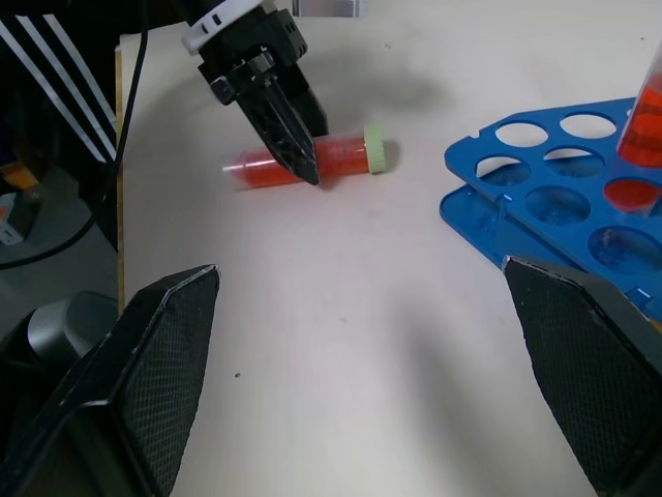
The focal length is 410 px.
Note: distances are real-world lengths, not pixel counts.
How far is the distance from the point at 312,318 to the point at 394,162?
0.14 m

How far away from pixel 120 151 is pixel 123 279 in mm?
153

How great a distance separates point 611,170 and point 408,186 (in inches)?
4.75

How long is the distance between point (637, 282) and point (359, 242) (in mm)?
147

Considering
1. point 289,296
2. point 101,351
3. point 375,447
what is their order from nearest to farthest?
1. point 101,351
2. point 375,447
3. point 289,296

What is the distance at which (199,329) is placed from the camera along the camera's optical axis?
3.39 inches

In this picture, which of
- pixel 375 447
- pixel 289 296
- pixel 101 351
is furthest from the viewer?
pixel 289 296

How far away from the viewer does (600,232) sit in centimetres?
18.7

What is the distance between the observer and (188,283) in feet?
0.27

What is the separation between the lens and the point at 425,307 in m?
0.23

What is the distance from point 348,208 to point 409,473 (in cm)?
16.7

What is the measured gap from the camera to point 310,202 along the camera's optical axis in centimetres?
29.4

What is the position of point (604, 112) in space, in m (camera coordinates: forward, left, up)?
(0.244, -0.169, 0.081)

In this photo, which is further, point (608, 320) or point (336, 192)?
point (336, 192)

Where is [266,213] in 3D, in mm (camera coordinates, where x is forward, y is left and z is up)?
(294, 42, 24)

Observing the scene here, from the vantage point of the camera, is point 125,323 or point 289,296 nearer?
point 125,323

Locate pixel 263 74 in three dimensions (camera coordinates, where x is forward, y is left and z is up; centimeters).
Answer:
(24.5, 3.7, 10.4)

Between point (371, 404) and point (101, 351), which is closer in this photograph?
point (101, 351)

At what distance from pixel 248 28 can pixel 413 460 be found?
248mm

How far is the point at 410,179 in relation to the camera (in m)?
0.29

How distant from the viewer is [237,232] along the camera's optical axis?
288mm

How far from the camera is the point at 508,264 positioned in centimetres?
10.0

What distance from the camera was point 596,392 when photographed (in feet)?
0.22
